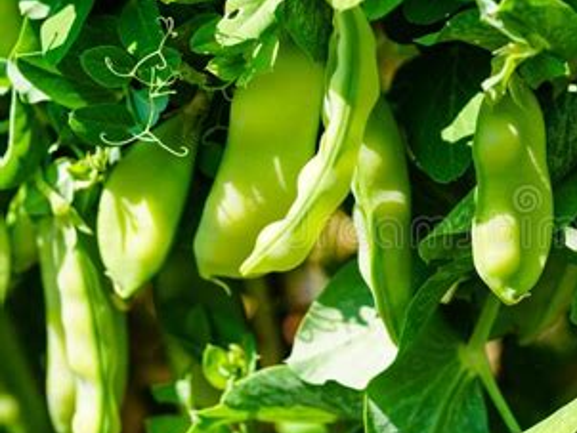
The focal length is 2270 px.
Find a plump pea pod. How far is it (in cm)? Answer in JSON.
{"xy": [329, 153], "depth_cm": 60.5}
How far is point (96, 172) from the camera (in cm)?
69.7
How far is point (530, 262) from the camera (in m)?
0.614
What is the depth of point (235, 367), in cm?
72.7
